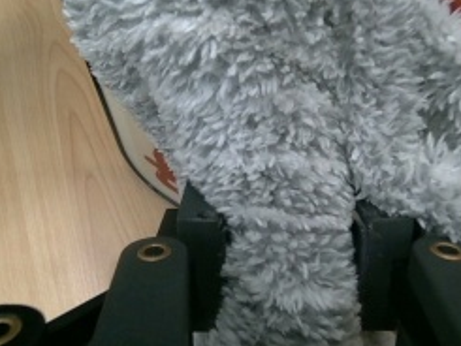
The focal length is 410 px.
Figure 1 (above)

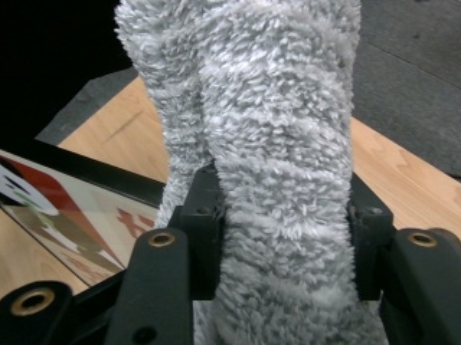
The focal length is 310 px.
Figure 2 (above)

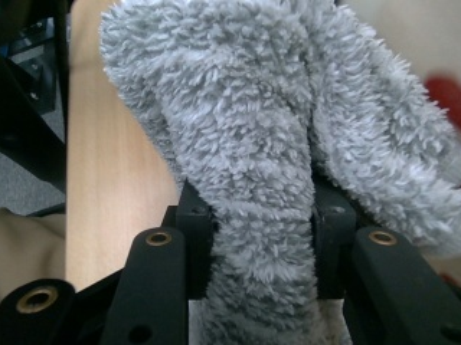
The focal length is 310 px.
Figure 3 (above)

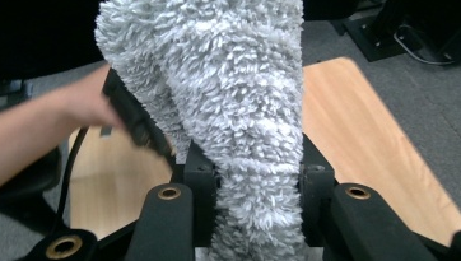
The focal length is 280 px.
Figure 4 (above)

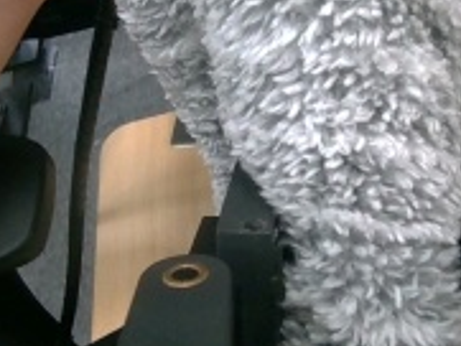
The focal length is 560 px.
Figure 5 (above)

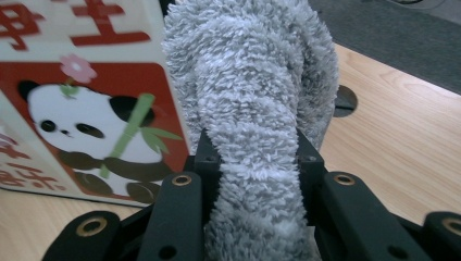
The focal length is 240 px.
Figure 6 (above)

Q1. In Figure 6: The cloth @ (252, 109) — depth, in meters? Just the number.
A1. 0.078

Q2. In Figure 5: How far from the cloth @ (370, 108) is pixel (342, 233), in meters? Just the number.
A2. 0.018

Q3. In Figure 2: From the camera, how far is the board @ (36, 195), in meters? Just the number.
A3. 0.214

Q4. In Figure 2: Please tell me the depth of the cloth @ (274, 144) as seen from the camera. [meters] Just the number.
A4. 0.076

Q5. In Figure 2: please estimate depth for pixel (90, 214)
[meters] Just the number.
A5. 0.186

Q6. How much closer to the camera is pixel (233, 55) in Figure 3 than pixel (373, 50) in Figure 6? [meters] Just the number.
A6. 1.045

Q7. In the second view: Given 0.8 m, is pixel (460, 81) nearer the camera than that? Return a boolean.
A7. False

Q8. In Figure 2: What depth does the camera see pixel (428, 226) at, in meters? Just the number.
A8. 0.357

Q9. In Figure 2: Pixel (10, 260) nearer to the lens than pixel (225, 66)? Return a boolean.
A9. False

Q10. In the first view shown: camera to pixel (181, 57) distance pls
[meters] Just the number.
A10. 0.077

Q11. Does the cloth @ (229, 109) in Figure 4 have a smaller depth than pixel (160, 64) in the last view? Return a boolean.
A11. True

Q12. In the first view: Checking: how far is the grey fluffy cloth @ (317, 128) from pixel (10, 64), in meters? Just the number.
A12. 0.298

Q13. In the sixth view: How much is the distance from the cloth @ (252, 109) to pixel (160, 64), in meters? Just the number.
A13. 0.079

